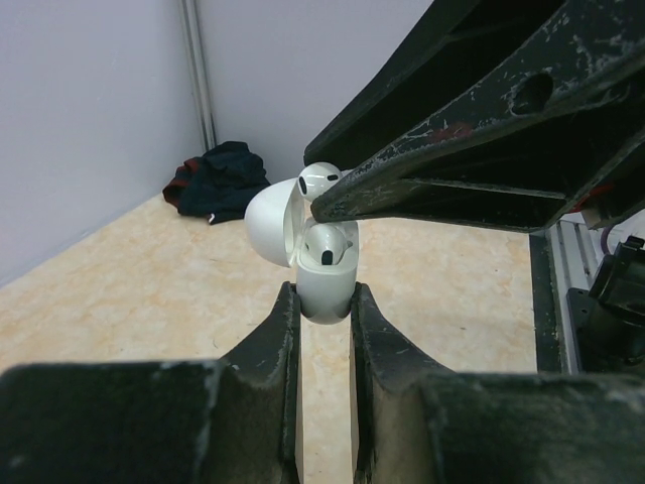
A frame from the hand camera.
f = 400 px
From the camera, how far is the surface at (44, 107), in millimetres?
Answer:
564 mm
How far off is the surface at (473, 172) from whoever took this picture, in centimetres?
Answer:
11.4 cm
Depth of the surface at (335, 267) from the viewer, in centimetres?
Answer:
12.3 cm
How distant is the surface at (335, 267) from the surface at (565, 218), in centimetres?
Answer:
73.2 cm
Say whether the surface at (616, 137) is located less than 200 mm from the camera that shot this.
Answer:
Yes
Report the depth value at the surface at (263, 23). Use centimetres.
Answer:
72.3 cm
